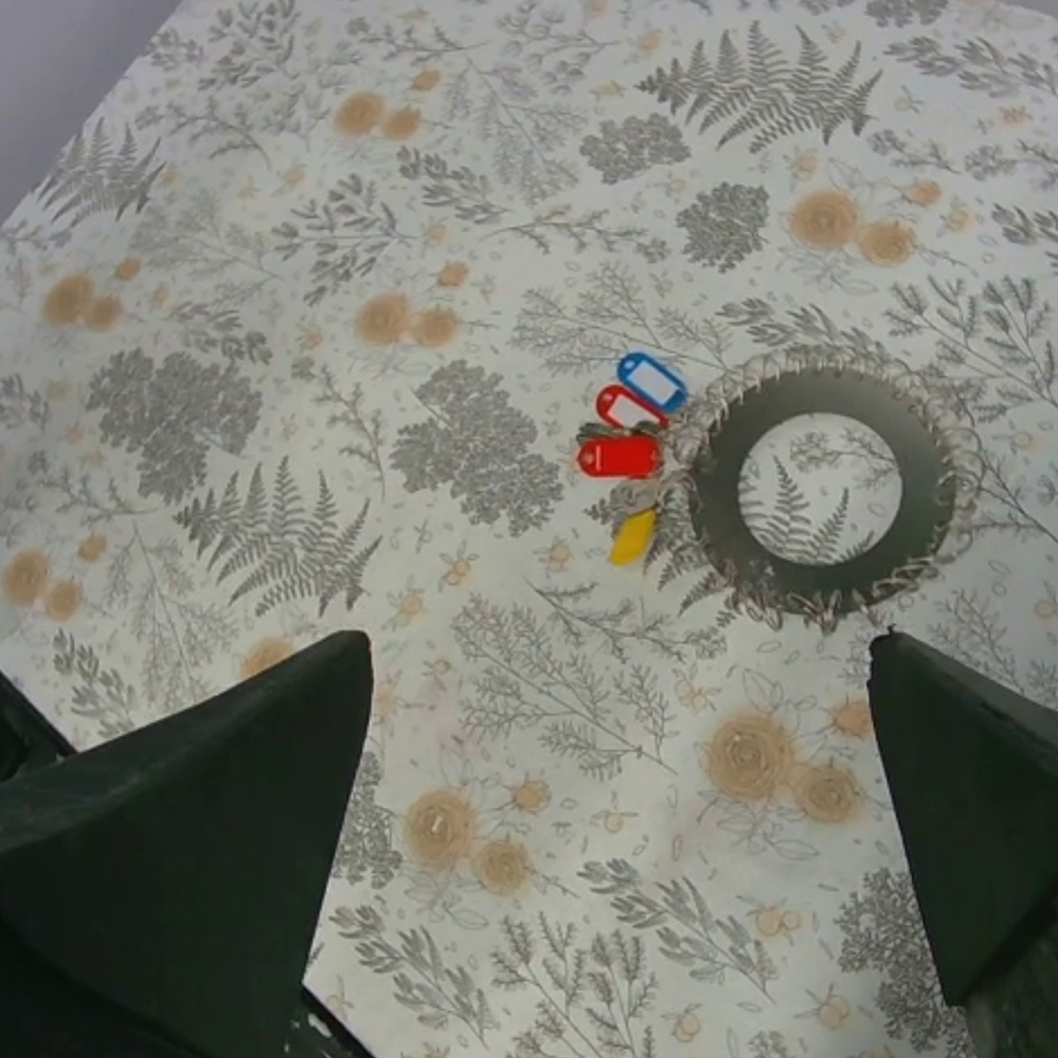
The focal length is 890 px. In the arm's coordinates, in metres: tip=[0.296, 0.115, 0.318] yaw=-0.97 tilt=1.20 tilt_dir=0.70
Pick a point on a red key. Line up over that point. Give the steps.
Red key: at (611, 455)
Where the gripper would land: (788, 772)
Offset right in the image ≈ -0.090 m
Offset up in the image ≈ 0.175 m
Image right, in the arm's axes = (cos(yaw), sin(yaw)) = (cos(-0.97), sin(-0.97)) = (0.565, -0.825)
Image up, in the arm's axes = (-sin(yaw), cos(yaw)) = (0.825, 0.565)
Move = offset right × image right + offset up × image up = -0.090 × (0.565, -0.825) + 0.175 × (0.825, 0.565) = (0.094, 0.173) m
New position = tip + move = (0.296, 0.115) + (0.094, 0.173) = (0.390, 0.288) m
Length of the move = √(0.094² + 0.173²) = 0.197 m
Lined up to begin with (within 0.02 m)? 0.197 ≥ 0.02, so no
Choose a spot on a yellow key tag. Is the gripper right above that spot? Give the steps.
Yellow key tag: at (638, 532)
Where the gripper would land: (788, 772)
Offset right in the image ≈ -0.072 m
Offset up in the image ≈ 0.126 m
Image right, in the arm's axes = (cos(yaw), sin(yaw)) = (cos(-0.97), sin(-0.97)) = (0.565, -0.825)
Image up, in the arm's axes = (-sin(yaw), cos(yaw)) = (0.825, 0.565)
Move = offset right × image right + offset up × image up = -0.072 × (0.565, -0.825) + 0.126 × (0.825, 0.565) = (0.063, 0.131) m
New position = tip + move = (0.296, 0.115) + (0.063, 0.131) = (0.359, 0.246) m
Length of the move = √(0.063² + 0.131²) = 0.145 m
Lined up (within 0.02 m)? 0.145 ≥ 0.02, so no
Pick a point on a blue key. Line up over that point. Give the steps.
Blue key: at (642, 374)
Where the gripper would land: (788, 772)
Offset right in the image ≈ -0.072 m
Offset up in the image ≈ 0.228 m
Image right, in the arm's axes = (cos(yaw), sin(yaw)) = (cos(-0.97), sin(-0.97)) = (0.565, -0.825)
Image up, in the arm's axes = (-sin(yaw), cos(yaw)) = (0.825, 0.565)
Move = offset right × image right + offset up × image up = -0.072 × (0.565, -0.825) + 0.228 × (0.825, 0.565) = (0.147, 0.188) m
New position = tip + move = (0.296, 0.115) + (0.147, 0.188) = (0.443, 0.303) m
Length of the move = √(0.147² + 0.188²) = 0.239 m
Lined up to begin with (within 0.02 m)? 0.239 ≥ 0.02, so no
